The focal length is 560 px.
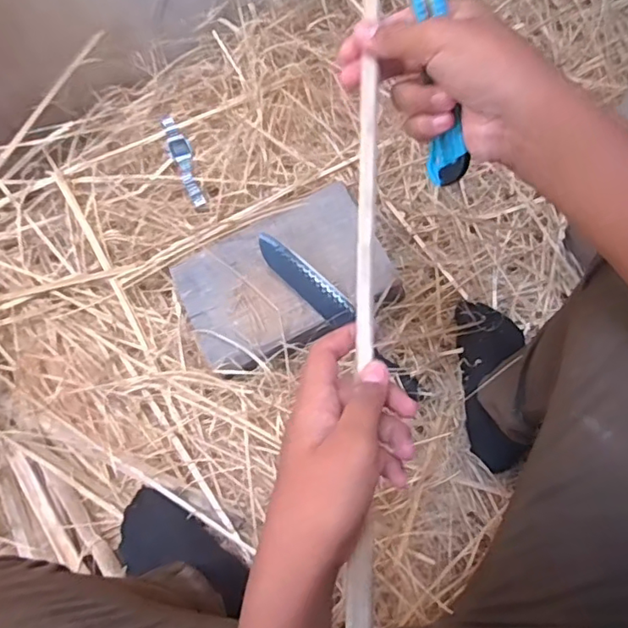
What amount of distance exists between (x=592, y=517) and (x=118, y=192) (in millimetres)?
784

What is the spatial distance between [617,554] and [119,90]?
37.80 inches

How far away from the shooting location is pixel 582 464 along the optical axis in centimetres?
38.1

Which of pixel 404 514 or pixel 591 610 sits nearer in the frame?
pixel 591 610

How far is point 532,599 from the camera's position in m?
0.376

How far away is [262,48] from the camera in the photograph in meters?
0.912

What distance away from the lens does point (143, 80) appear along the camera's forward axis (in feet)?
3.221

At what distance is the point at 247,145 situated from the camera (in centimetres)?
88.4

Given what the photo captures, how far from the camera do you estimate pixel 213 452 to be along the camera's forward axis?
0.775m

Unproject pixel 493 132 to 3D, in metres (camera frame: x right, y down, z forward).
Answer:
(0.109, -0.109, 0.337)

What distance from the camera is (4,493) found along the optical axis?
0.809m

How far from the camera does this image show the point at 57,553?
2.454 ft

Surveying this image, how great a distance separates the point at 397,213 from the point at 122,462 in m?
0.522

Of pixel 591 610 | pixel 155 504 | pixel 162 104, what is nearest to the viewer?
pixel 591 610

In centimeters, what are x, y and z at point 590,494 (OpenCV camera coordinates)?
(19.8, 12.9, 37.0)

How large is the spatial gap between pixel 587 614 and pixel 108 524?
63.5 centimetres

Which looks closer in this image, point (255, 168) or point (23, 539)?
point (23, 539)

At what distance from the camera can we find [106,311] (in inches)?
34.52

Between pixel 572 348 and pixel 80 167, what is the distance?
77.9 cm

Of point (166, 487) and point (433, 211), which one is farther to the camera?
point (433, 211)

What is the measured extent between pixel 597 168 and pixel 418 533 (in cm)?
51.6

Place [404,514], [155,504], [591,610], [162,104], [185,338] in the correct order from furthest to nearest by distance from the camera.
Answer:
[162,104] > [185,338] > [155,504] > [404,514] > [591,610]

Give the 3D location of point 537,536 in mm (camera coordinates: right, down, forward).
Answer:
(166, 166, 389)
